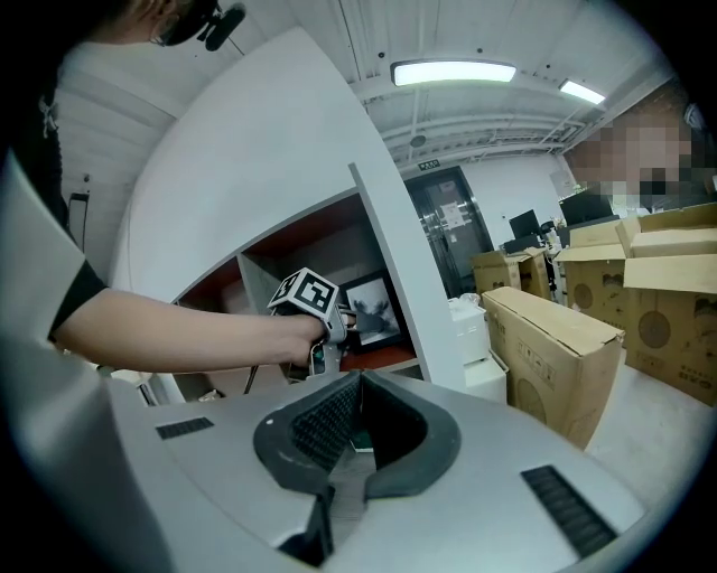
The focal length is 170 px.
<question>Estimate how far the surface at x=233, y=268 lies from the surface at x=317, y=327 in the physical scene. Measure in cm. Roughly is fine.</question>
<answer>Approximately 28 cm.</answer>
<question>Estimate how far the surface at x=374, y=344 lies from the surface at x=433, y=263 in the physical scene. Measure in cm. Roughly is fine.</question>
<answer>Approximately 21 cm.</answer>
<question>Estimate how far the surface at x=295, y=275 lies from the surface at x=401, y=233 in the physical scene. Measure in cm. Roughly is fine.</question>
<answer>Approximately 24 cm.</answer>
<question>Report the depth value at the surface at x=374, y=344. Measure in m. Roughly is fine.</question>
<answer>The depth is 0.33 m.</answer>
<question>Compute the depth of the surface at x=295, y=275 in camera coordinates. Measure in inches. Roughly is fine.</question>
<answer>10 in or so.</answer>
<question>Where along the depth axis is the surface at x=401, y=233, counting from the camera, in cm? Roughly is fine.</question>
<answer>The camera is 36 cm from the surface at x=401, y=233.</answer>
